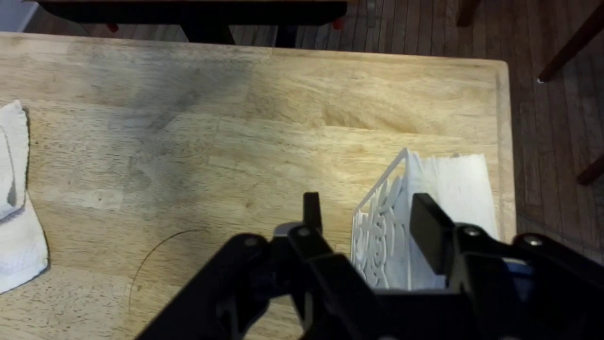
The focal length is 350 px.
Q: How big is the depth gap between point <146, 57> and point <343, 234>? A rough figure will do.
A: 11cm
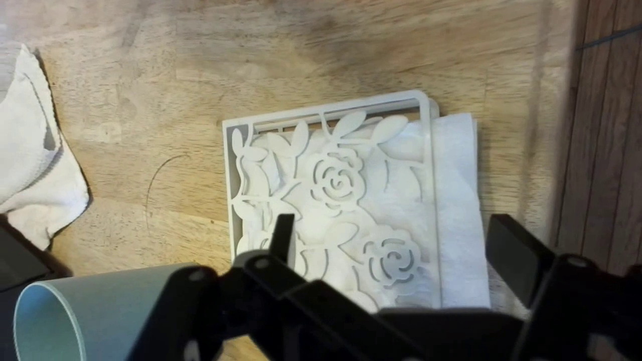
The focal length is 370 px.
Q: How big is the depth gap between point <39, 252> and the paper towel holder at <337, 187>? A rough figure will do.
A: 26cm
